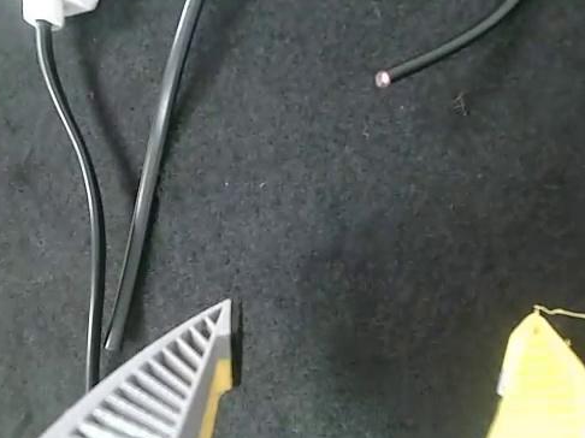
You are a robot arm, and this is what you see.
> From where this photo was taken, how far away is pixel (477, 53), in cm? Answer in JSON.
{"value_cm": 13.6}
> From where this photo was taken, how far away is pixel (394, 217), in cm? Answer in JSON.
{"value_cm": 13.8}
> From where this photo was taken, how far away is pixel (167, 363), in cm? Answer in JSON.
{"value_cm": 10.5}
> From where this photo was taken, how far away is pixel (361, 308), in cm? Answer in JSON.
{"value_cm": 13.8}
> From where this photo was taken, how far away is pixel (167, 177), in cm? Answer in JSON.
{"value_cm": 16.0}
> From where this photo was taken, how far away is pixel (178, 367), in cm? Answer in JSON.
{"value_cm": 10.2}
